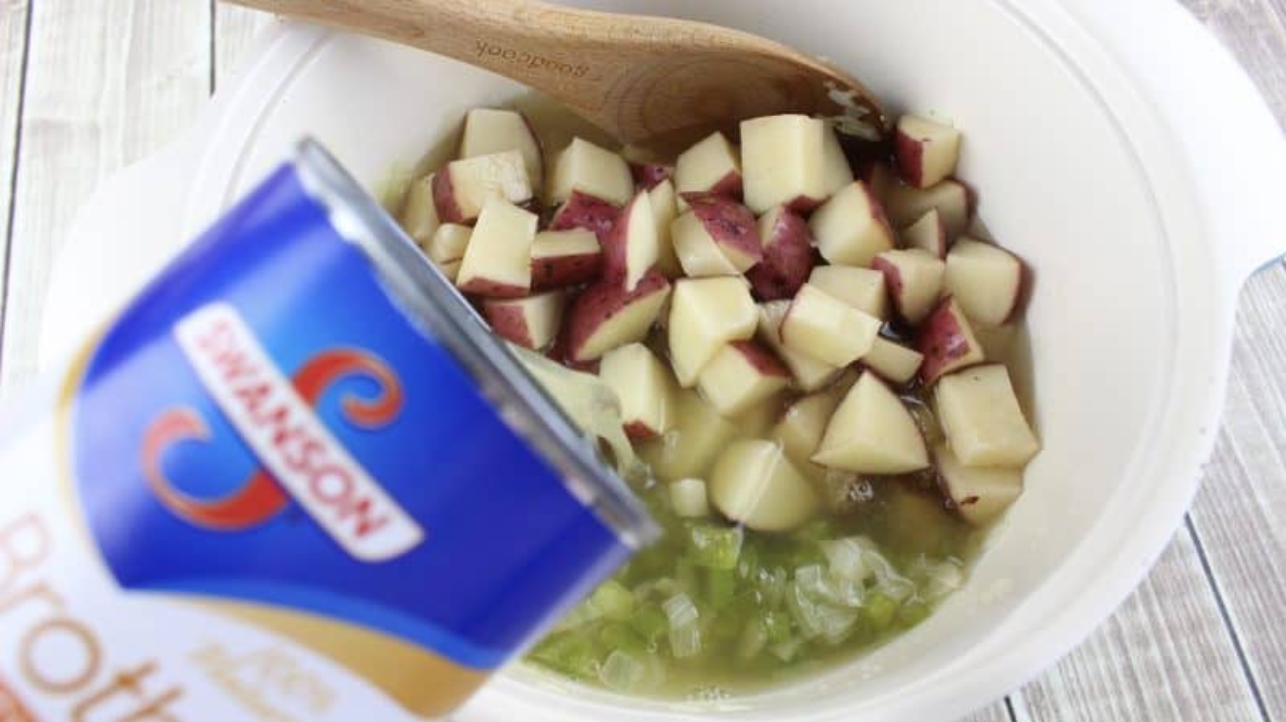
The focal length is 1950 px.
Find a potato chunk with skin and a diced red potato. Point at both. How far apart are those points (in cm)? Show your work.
Potato chunk with skin: pixel (761, 488), depth ≈ 52.1 cm
Diced red potato: pixel (872, 433), depth ≈ 51.9 cm
Gap in the image plane ≈ 3.3 cm
Depth gap = 52.1 − 51.9 = 0.2 cm
Distance = √(gap in the image plane² + depth gap²) = √(3.3² + 0.2²) = 3.3 cm
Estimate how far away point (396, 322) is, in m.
0.352
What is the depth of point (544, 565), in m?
0.357
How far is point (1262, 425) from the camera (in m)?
0.589
